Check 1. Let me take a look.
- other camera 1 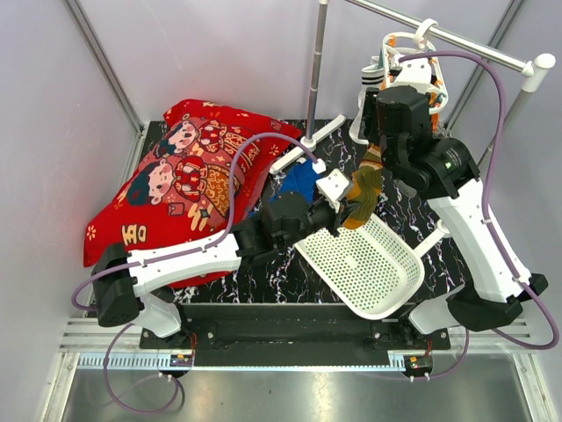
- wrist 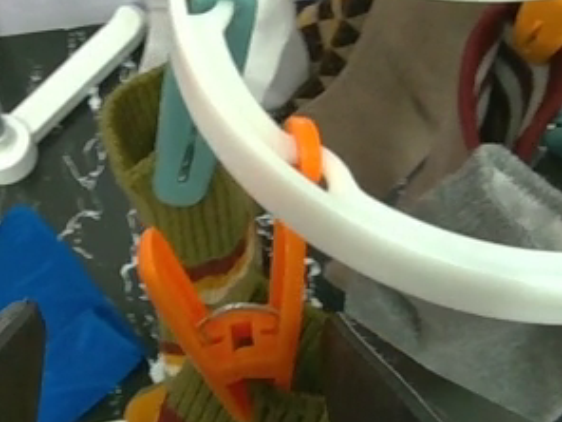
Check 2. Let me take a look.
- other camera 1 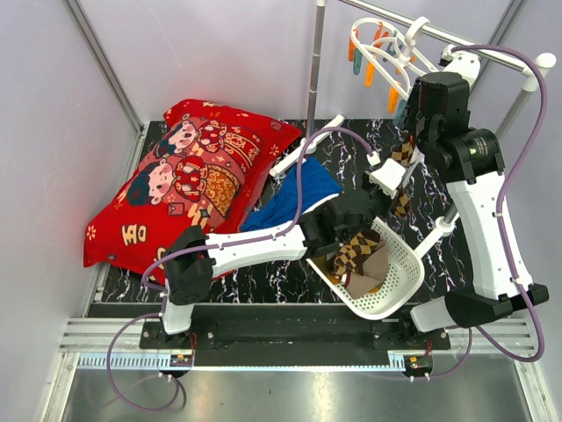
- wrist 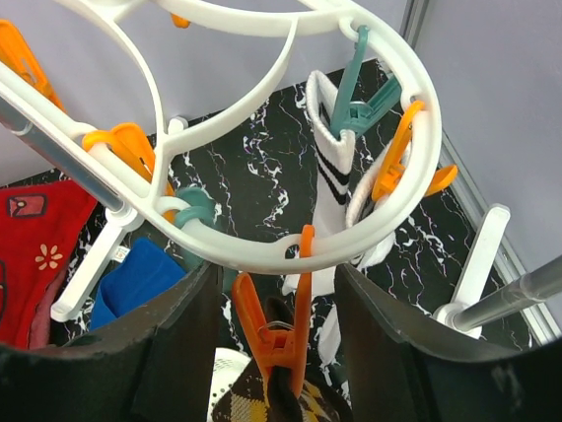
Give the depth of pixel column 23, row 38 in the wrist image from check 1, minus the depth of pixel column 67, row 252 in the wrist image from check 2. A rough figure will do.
11cm.
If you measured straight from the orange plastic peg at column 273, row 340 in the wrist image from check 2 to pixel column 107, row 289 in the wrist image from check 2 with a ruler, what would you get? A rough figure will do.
~49cm.
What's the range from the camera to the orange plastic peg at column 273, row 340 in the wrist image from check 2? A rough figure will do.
~15cm.
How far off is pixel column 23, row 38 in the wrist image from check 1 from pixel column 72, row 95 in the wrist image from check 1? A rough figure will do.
~10cm.
